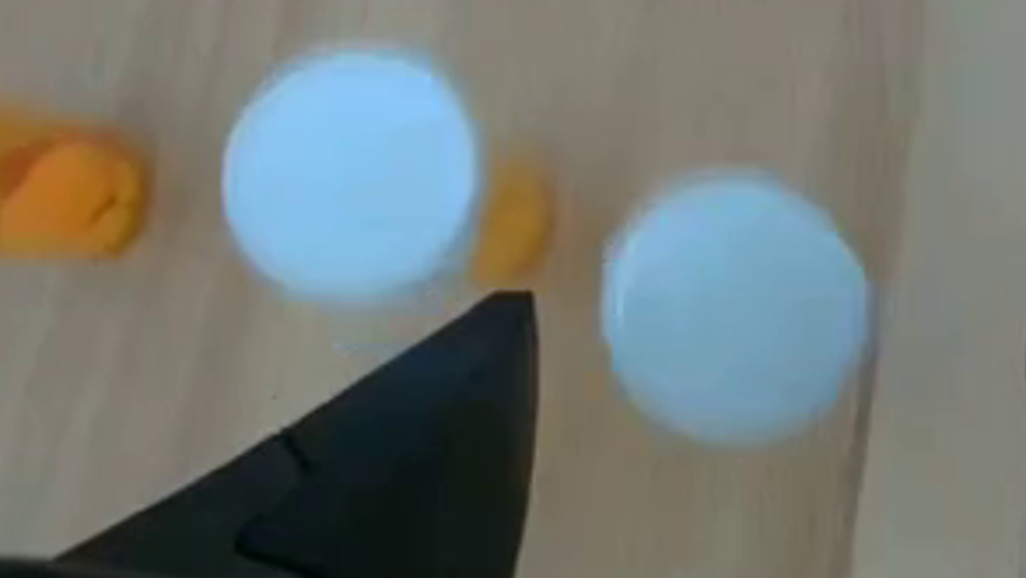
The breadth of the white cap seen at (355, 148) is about 1.0 in.
